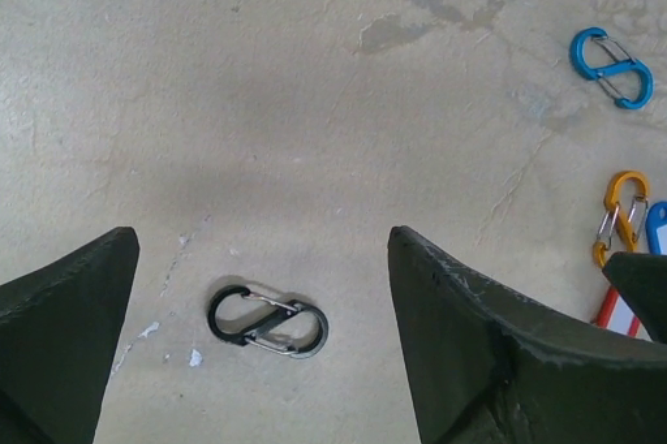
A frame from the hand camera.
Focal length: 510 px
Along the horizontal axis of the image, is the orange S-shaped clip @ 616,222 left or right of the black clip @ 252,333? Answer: Right
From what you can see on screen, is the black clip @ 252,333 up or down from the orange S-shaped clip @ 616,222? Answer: Down
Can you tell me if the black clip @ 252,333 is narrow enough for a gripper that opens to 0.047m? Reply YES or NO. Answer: YES
